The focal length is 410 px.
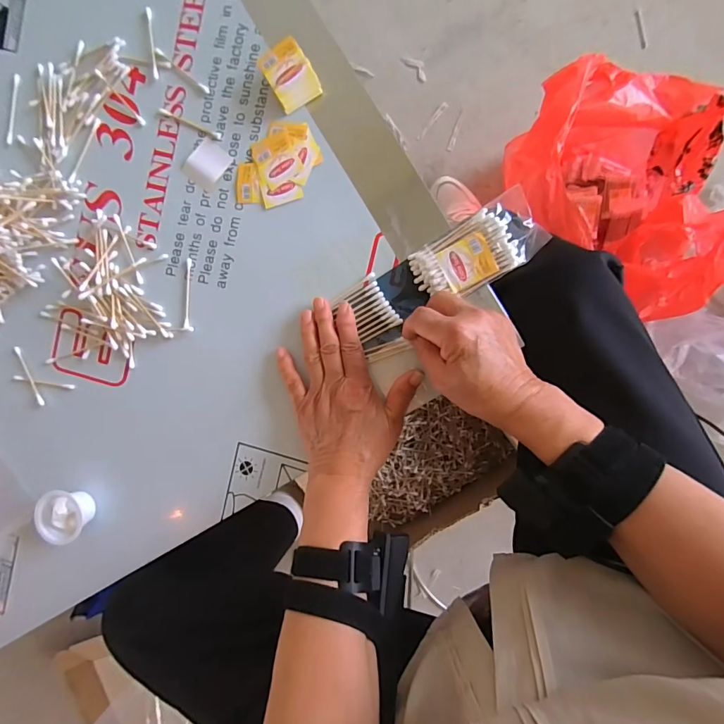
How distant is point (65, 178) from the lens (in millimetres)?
431

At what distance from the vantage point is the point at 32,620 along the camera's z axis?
0.454 metres

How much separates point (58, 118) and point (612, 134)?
2.744 ft

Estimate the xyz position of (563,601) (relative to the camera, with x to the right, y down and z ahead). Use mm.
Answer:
(141, 168, 289)

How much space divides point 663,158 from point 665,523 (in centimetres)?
68.0

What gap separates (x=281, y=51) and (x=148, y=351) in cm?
31.4

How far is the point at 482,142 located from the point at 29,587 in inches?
38.52

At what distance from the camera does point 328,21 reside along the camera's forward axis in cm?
81.5

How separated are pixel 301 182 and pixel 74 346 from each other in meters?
0.298

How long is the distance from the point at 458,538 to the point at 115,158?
84.7cm

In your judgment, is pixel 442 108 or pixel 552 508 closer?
pixel 552 508

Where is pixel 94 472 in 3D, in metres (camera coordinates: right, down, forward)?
(-0.292, 0.121, 0.451)

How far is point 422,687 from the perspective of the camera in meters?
0.294

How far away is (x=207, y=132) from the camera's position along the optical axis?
414 millimetres

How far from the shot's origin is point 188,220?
0.421 metres

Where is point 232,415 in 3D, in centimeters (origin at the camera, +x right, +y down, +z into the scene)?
(-13.1, 5.4, 41.9)

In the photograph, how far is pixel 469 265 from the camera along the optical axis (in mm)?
362

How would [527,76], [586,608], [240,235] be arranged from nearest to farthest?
[586,608] → [240,235] → [527,76]

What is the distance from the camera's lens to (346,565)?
31.4cm

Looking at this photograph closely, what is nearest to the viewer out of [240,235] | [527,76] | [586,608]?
[586,608]

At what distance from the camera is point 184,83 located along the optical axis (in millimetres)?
416

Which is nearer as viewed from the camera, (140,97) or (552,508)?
(552,508)

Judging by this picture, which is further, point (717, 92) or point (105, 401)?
point (717, 92)
